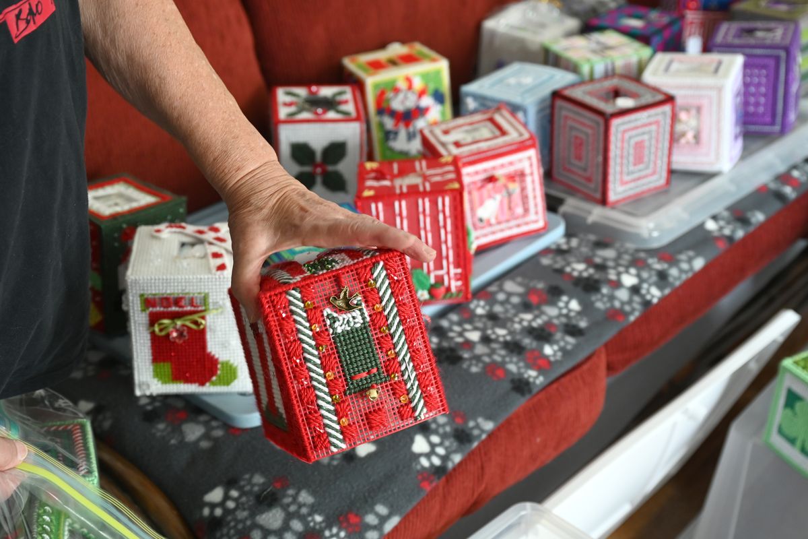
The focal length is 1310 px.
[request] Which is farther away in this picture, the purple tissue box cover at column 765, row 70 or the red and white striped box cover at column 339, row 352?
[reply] purple tissue box cover
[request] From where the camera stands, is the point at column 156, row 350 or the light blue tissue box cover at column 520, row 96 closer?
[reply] point at column 156, row 350
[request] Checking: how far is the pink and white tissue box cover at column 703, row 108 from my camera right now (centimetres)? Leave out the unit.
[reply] 155
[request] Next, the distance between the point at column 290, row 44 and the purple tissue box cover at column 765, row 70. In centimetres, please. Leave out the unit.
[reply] 59
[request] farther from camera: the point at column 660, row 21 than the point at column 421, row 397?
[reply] yes
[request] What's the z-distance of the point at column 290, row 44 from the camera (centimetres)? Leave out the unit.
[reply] 159
